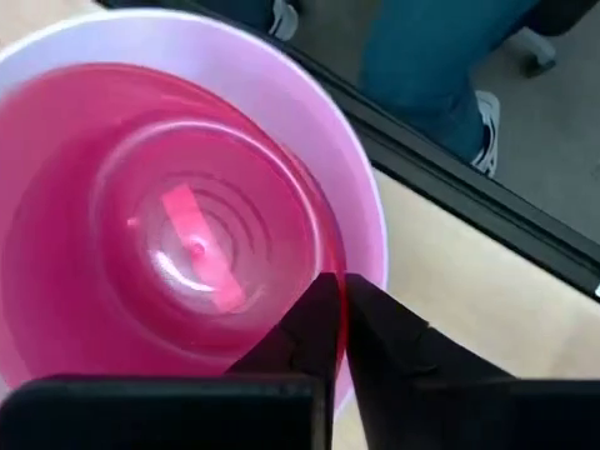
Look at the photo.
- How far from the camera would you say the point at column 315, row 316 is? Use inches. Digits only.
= 3.1
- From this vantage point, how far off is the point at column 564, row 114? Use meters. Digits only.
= 0.794
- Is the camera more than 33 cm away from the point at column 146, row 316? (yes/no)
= No
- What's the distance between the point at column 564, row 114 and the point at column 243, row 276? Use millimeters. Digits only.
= 880
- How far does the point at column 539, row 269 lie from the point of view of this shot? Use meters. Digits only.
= 0.178
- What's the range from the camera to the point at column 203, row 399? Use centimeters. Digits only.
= 3.4
